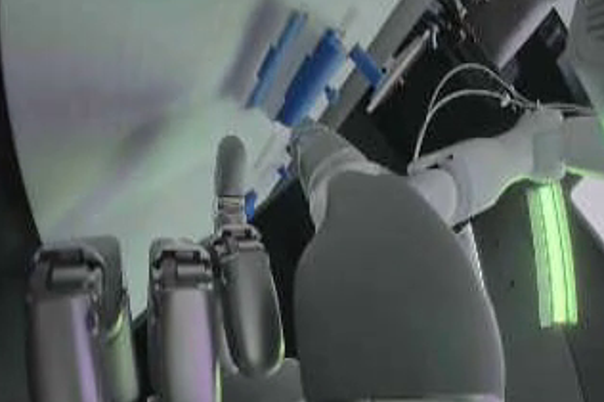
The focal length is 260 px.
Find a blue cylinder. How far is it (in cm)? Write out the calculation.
Pixel: (327, 56)
Edge pixels: (281, 123), (339, 37)
Size in the image = √((339 - 281)² + (123 - 37)²) = 104 px
Actual size ≈ 6.2 cm
Distance = focal length × actual size / size in the image = 260 × 6.2 / 104 = 15.5 cm
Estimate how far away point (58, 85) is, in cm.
5.7
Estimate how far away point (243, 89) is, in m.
0.154
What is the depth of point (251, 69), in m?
0.144
